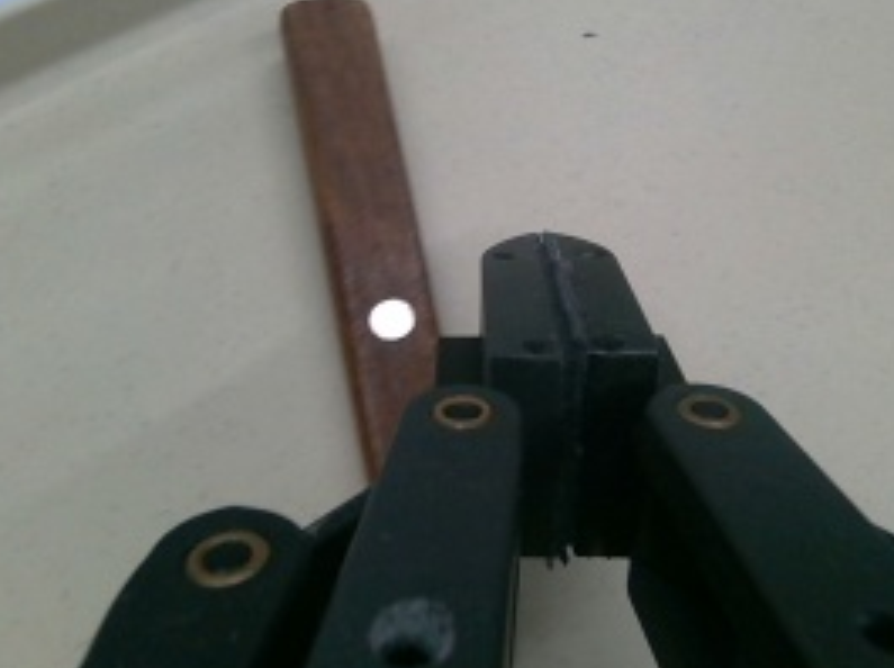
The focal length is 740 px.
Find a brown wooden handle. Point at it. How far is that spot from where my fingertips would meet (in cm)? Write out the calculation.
Where the fingertips would meet: at (531, 300), depth ≈ 11.2 cm
Brown wooden handle: at (328, 28), depth ≈ 12.8 cm
Forward = object depth − fingertip depth = 12.8 − 11.2 = 1.6 cm
Right of the fingertips ≈ -3.4 cm
Down from the fingertips ≈ -4.7 cm
Distance = √(forward² + right² + down²) = √(1.6² + (-3.4)² + (-4.7)²) = 6.0 cm
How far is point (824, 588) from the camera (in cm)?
5.0
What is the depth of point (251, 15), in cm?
13.7
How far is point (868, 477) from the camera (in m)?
0.118
